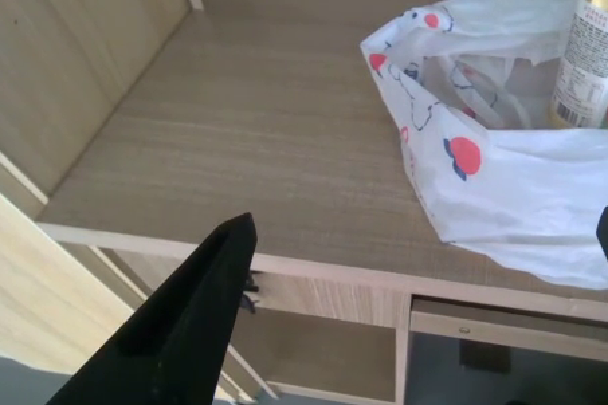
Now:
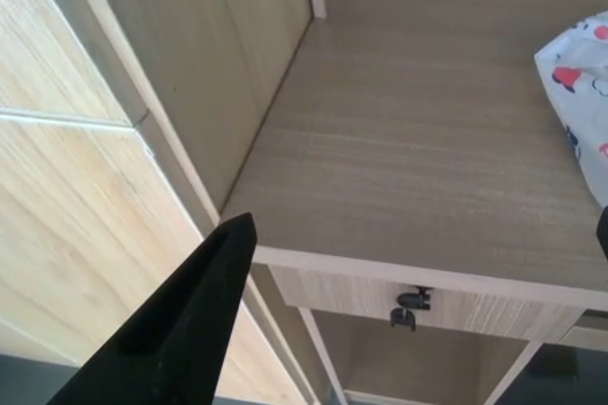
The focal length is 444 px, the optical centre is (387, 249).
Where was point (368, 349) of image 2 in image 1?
[295, 341]
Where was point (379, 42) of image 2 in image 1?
[250, 33]
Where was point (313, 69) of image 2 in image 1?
[178, 59]
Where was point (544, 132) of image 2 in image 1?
[385, 119]
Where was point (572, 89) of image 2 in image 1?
[380, 75]
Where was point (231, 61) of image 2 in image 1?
[54, 48]
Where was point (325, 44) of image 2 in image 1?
[197, 36]
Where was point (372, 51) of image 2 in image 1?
[240, 43]
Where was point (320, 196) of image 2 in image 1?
[149, 181]
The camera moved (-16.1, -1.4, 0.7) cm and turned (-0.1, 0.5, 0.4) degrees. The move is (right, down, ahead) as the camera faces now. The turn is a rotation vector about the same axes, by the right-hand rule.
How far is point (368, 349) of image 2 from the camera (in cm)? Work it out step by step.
Match in image 1: (295, 341)
Lens distortion: small
Corrected for the turn = (295, 341) rotated by (0.1, -0.5, -0.4) degrees = (292, 341)
Parallax in x = 292 − 368 = -76 px
Pixels from centre = 292 − 387 = -95 px
Depth = (focal length × move right − pixels from centre × move ahead) / parallax = (444 × (-16.1) − (-95) × 0.7) / (-76) = (-7148.4 − (-66.5)) / (-76) = -7081.9 / (-76) = 93.2 cm
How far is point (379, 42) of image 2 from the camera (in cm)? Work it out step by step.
Match in image 1: (250, 33)
Lens distortion: small
Corrected for the turn = (250, 33) rotated by (0.1, -0.5, -0.4) degrees = (244, 32)
Parallax in x = 244 − 379 = -135 px
Pixels from centre = 244 − 387 = -143 px
Depth = (focal length × move right − pixels from centre × move ahead) / parallax = (444 × (-16.1) − (-143) × 0.7) / (-135) = (-7148.4 − (-100.1)) / (-135) = -7048.3 / (-135) = 52.2 cm
